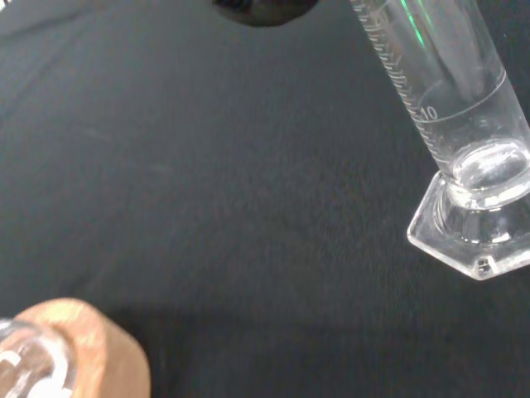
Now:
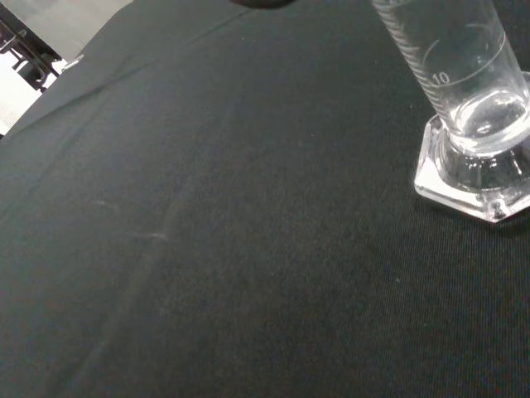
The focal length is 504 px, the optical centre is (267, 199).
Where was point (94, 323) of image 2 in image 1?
[102, 241]
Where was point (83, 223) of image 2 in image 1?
[75, 151]
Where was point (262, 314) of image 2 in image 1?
[268, 241]
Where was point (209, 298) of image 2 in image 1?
[217, 226]
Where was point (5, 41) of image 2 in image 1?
out of view
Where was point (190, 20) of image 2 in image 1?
out of view
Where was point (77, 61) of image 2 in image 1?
out of view
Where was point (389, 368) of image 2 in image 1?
[377, 283]
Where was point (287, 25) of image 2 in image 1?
out of view
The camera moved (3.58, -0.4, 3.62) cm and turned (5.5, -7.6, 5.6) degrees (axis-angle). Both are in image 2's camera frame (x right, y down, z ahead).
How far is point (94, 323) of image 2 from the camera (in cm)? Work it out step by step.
Match in image 1: (102, 241)
Lens distortion: small
Without the rotation = (102, 241) rotated by (-5.5, 7.6, -5.6) degrees = (179, 301)
Shift in x = 179 − 94 = 85 px
Pixels from centre = 179 − 267 = -88 px
Depth = (focal length × move right − pixels from centre × move ahead) / shift = (504 × 3.58 − (-88) × 3.62) / 85 = (1804.32 − (-318.56)) / 85 = 2122.88 / 85 = 25.0 cm
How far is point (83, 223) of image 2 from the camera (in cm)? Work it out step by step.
Match in image 1: (75, 151)
Lens distortion: small
Without the rotation = (75, 151) rotated by (-5.5, 7.6, -5.6) degrees = (147, 215)
Shift in x = 147 − 83 = 64 px
Pixels from centre = 147 − 267 = -120 px
Depth = (focal length × move right − pixels from centre × move ahead) / shift = (504 × 3.58 − (-120) × 3.62) / 64 = (1804.32 − (-434.4)) / 64 = 2238.72 / 64 = 35.0 cm
